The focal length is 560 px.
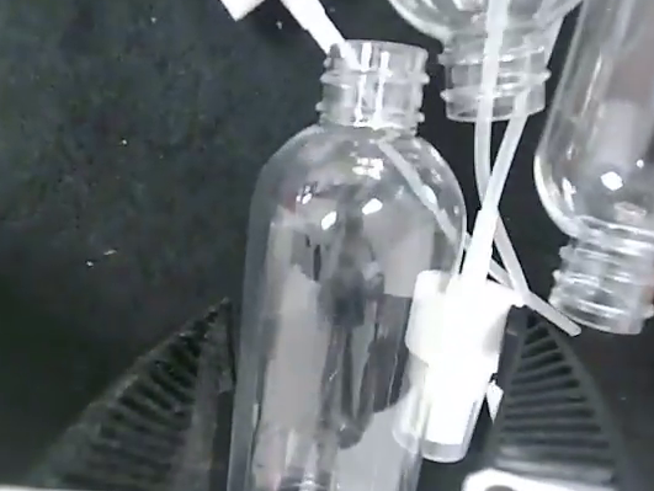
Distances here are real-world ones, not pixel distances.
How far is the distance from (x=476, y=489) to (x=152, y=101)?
0.10m

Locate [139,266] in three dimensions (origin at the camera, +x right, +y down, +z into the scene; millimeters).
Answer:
(-45, 5, 132)

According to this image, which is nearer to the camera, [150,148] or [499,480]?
[499,480]

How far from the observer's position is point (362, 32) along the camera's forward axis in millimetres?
121

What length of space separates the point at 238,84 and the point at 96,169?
3.8cm

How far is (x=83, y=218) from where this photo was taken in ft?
0.42

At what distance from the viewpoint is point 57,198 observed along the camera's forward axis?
0.416ft

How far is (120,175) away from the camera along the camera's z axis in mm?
126

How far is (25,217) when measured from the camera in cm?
12.8

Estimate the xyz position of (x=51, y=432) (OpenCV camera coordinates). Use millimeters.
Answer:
(-72, 49, 142)

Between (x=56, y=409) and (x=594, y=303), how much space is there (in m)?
0.13

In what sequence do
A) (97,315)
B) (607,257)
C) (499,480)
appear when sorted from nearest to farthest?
(499,480) < (607,257) < (97,315)

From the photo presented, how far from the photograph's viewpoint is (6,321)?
0.13 metres

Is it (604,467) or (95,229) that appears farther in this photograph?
(95,229)

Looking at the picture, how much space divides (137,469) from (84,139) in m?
0.07

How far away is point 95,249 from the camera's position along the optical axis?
0.13 m

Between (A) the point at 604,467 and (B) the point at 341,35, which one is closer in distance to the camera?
(A) the point at 604,467

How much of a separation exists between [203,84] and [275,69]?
16 millimetres

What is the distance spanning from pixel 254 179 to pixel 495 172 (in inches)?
2.11

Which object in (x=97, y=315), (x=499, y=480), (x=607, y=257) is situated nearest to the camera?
(x=499, y=480)

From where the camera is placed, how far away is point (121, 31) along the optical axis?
0.389 ft

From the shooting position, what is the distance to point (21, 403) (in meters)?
0.14

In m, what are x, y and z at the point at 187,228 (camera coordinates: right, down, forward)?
(-0.033, -0.004, 0.130)
